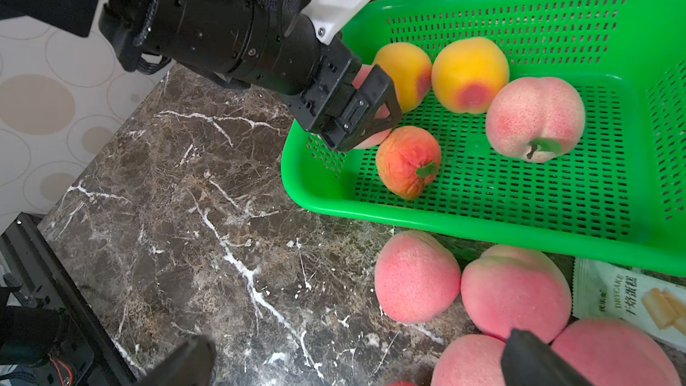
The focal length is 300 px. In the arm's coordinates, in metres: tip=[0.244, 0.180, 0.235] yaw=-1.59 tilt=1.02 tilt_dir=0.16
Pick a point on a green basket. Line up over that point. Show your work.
Green basket: at (672, 193)
Spot straight below the gripper: (432, 361)
Gap right in the picture ≈ 0.217 m
Gap up in the picture ≈ 0.114 m
Picture right, in the arm's axes = (cos(yaw), sin(yaw)) = (cos(-1.59), sin(-1.59)) = (-0.019, -1.000)
Picture up, in the arm's axes = (-sin(yaw), cos(yaw)) = (1.000, -0.019)
Move = gap right · picture right + gap up · picture up = 0.217 · (-0.019, -1.000) + 0.114 · (1.000, -0.019) = (0.110, -0.219) m
Goal = tip + move = (0.244, 0.180) + (0.110, -0.219) = (0.354, -0.039) m
Length of the move = √(0.110² + (-0.219)²) = 0.245 m
Lined up before the move (within 0.02 m)? 0.245 ≥ 0.02, so no
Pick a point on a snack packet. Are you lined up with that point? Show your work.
Snack packet: at (668, 309)
Spot straight below the gripper: (432, 361)
Gap right in the picture ≈ 0.187 m
Gap up in the picture ≈ 0.033 m
Picture right, in the arm's axes = (cos(yaw), sin(yaw)) = (cos(-1.59), sin(-1.59)) = (-0.019, -1.000)
Picture up, in the arm's axes = (-sin(yaw), cos(yaw)) = (1.000, -0.019)
Move = gap right · picture right + gap up · picture up = 0.187 · (-0.019, -1.000) + 0.033 · (1.000, -0.019) = (0.029, -0.188) m
Goal = tip + move = (0.244, 0.180) + (0.029, -0.188) = (0.273, -0.008) m
Length of the move = √(0.029² + (-0.188)²) = 0.190 m
Lined up (within 0.02 m)? 0.190 ≥ 0.02, so no
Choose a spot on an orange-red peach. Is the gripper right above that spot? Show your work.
Orange-red peach: at (409, 152)
Spot straight below the gripper: (432, 361)
Gap right in the picture ≈ 0.004 m
Gap up in the picture ≈ 0.168 m
Picture right, in the arm's axes = (cos(yaw), sin(yaw)) = (cos(-1.59), sin(-1.59)) = (-0.019, -1.000)
Picture up, in the arm's axes = (-sin(yaw), cos(yaw)) = (1.000, -0.019)
Move = gap right · picture right + gap up · picture up = 0.004 · (-0.019, -1.000) + 0.168 · (1.000, -0.019) = (0.168, -0.007) m
Goal = tip + move = (0.244, 0.180) + (0.168, -0.007) = (0.412, 0.173) m
Length of the move = √(0.168² + (-0.007)²) = 0.168 m
Lined up (within 0.02 m)? 0.168 ≥ 0.02, so no
